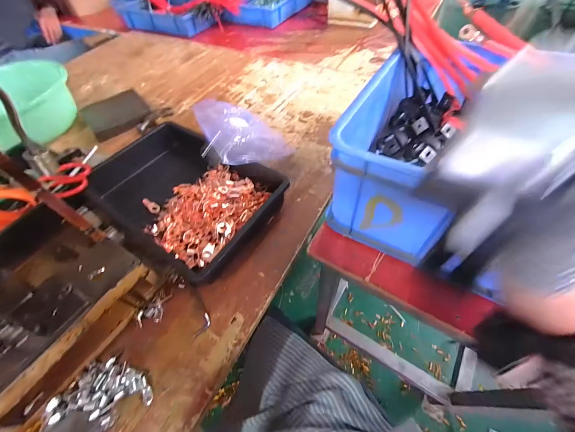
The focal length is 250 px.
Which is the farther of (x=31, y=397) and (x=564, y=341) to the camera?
(x=31, y=397)

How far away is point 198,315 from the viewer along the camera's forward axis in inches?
15.68

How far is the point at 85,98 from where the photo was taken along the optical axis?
0.77m

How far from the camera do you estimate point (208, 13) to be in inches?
40.85

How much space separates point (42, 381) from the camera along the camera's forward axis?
1.071 feet

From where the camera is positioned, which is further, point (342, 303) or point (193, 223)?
point (342, 303)

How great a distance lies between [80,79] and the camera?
85.2 cm

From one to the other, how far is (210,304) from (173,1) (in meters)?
1.52

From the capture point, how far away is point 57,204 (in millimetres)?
377

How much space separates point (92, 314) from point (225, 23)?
3.940 ft

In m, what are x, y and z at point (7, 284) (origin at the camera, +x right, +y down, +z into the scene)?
(-0.376, 0.092, 0.334)

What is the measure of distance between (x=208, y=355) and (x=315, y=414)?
0.22 m

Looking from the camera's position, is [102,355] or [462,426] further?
[462,426]

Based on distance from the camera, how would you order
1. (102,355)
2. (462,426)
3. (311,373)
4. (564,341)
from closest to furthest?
(564,341) → (102,355) → (311,373) → (462,426)

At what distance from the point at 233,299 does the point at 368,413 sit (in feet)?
0.99

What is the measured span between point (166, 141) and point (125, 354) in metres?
0.47

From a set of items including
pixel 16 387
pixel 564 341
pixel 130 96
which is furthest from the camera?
pixel 130 96

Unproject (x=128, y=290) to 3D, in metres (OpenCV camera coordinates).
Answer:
(-0.240, 0.113, 0.377)

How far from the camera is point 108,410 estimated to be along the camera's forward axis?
331 mm

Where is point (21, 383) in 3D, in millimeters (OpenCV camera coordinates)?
(-318, 200, 297)

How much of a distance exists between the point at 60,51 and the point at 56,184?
156.0 centimetres

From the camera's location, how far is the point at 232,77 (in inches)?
32.46

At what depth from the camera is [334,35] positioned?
977 millimetres
